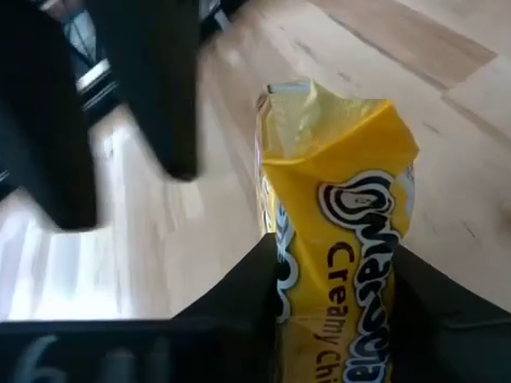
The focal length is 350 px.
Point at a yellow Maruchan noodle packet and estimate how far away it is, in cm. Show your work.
Location: (334, 180)
Endpoints: (277, 232), (406, 232)
Size in pixels = 406 − 277 = 129 px
Physical size ≈ 2.6 cm
Depth = focal length × physical size / size in pixels = 350 × 2.6 / 129 = 7.1 cm
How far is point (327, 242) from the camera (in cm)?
6.8
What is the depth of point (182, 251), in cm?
25.5
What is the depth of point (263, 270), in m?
0.08
